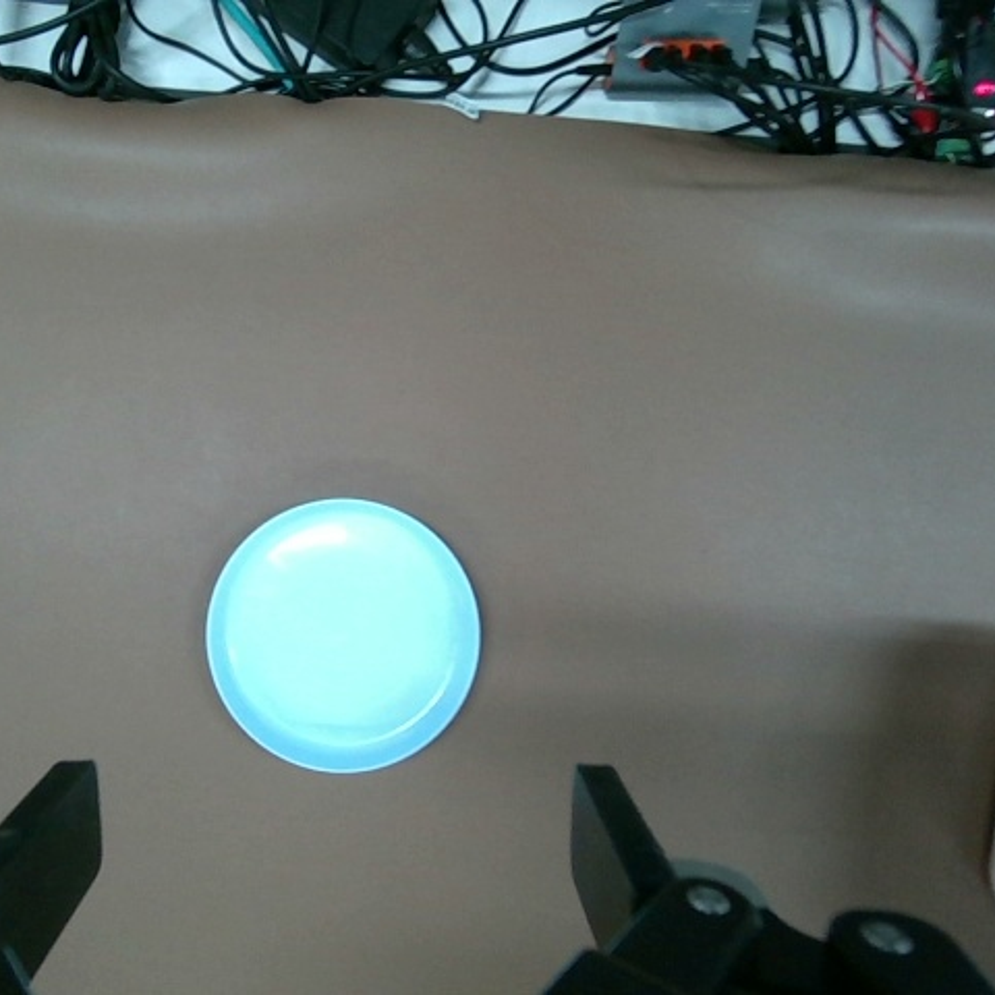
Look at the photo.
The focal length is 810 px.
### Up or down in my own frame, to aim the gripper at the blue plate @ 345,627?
Shift down.

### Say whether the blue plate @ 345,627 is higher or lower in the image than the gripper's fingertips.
The blue plate @ 345,627 is higher in the image.

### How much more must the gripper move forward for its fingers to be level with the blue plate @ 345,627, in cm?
Something like 39.1cm.

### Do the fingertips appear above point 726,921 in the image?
Yes.

